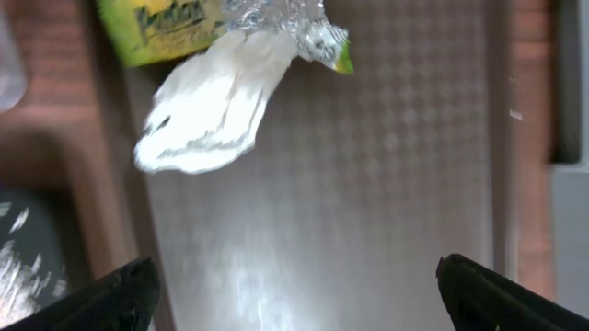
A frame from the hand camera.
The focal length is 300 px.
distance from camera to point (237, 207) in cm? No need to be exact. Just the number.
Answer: 21
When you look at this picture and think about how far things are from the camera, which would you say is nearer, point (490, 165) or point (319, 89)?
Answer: point (319, 89)
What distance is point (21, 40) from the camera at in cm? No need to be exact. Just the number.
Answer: 17
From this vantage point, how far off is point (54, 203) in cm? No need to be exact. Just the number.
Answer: 18
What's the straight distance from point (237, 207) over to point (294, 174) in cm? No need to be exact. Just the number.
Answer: 5
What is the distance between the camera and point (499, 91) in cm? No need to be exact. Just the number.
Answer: 25
